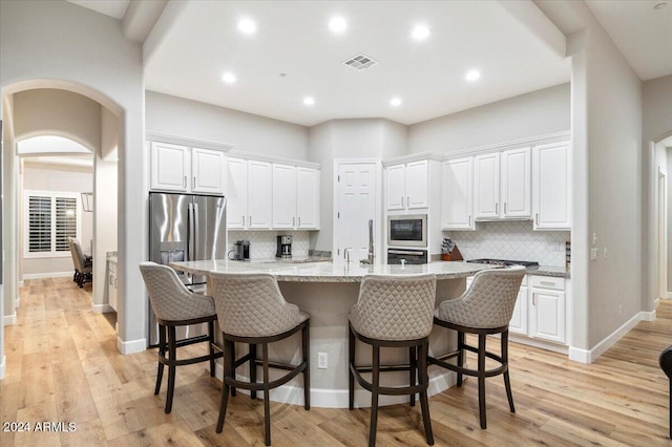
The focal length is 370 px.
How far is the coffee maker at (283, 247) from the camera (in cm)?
600.8
